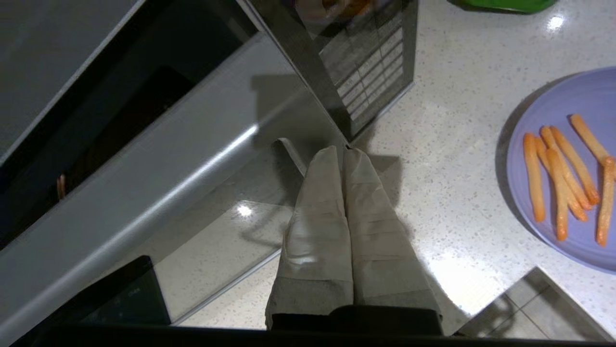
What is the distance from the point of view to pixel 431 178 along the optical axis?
35.8cm

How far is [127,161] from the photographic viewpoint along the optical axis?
0.126 metres

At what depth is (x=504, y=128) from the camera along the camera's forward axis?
344mm

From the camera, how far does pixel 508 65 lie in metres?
0.348

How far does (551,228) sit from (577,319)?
9.2 cm

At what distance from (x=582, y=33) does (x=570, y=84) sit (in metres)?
0.068

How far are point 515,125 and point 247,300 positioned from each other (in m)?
0.387

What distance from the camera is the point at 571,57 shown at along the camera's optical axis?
32.9cm

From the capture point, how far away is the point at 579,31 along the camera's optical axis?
0.328m

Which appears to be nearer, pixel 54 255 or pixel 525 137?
pixel 54 255

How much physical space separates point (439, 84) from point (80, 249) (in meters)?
0.373

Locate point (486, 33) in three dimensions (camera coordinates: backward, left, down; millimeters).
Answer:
(-360, -208, -166)

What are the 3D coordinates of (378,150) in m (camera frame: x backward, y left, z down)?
(-0.379, -0.083, -0.030)

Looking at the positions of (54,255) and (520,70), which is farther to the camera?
(520,70)

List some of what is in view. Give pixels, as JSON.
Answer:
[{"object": "black keypad panel", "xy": [376, 72]}]

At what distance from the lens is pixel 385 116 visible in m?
0.380

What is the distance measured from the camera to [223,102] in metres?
0.119
